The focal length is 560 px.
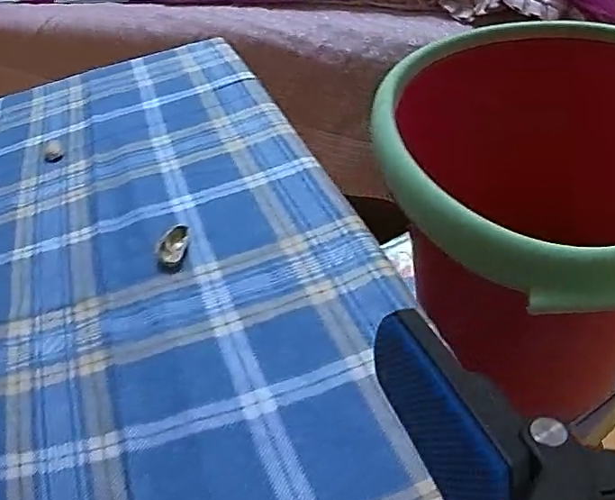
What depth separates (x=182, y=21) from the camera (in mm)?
923

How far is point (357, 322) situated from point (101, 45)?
995 millimetres

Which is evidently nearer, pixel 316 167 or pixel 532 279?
pixel 532 279

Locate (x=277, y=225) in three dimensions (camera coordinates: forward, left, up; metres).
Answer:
(0.313, 0.017, 0.014)

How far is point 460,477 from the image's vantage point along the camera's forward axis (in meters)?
0.085

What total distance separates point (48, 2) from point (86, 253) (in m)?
1.169

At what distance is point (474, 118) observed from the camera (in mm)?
429

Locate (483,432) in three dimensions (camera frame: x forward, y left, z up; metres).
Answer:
(0.082, -0.029, -0.029)

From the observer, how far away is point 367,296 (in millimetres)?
269

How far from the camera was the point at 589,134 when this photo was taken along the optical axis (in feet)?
1.373

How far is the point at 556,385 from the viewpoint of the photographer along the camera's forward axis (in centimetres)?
33.9

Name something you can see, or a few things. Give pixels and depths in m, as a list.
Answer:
- split shell (169, 246): 0.301 m
- red bin (550, 208): 0.477 m
- tablecloth (145, 433): 0.220 m

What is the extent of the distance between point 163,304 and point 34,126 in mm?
273

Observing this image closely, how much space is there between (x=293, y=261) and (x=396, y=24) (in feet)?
1.899

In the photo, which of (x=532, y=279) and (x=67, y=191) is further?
(x=67, y=191)

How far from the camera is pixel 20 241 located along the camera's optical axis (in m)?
0.320

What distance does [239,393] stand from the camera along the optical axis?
234 millimetres

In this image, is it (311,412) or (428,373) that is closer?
(428,373)
